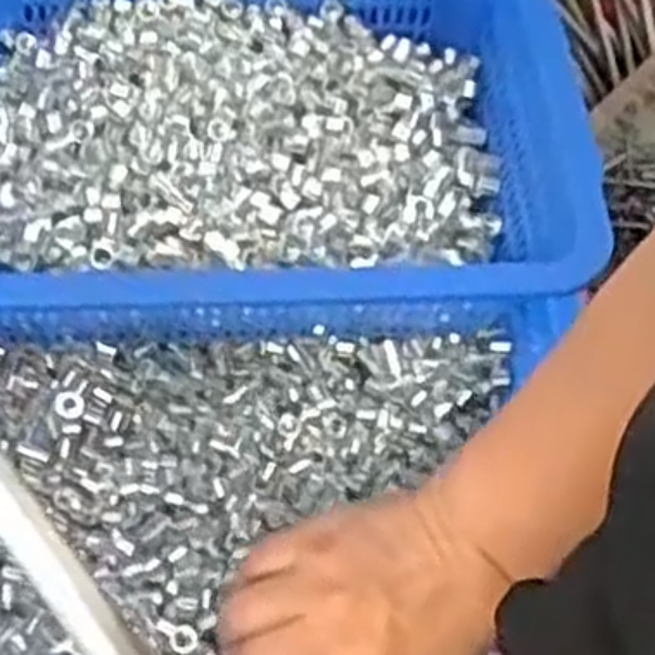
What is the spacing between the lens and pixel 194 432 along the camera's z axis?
0.59m

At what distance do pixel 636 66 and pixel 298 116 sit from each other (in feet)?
0.72

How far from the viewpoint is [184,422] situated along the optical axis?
0.59m

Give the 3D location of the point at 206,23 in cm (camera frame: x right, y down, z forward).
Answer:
(-6.3, -15.9, 60.4)

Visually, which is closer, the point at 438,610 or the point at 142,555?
the point at 438,610

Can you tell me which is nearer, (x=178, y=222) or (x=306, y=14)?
(x=178, y=222)

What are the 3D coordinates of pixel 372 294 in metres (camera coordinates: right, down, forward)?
(0.018, -0.014, 0.483)

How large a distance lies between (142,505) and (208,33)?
24.3cm

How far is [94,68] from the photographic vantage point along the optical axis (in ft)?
1.92

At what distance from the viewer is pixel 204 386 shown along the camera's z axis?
0.59m

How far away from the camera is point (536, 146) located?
55.8 centimetres

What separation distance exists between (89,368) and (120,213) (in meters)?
0.08

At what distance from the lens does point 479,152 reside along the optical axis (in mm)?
592

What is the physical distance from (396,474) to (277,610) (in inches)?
4.27

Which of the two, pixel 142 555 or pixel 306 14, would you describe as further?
pixel 306 14

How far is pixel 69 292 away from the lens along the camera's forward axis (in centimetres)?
46.8

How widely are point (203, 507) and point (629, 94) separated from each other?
0.33 metres

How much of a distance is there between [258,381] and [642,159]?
0.25 metres

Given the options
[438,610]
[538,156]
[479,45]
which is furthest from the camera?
[479,45]

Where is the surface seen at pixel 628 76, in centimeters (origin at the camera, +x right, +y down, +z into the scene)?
(17.3, -14.4, 67.7)

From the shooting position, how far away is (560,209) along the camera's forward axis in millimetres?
522

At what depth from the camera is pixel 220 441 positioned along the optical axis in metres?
0.59

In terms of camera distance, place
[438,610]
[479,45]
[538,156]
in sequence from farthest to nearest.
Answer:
1. [479,45]
2. [538,156]
3. [438,610]
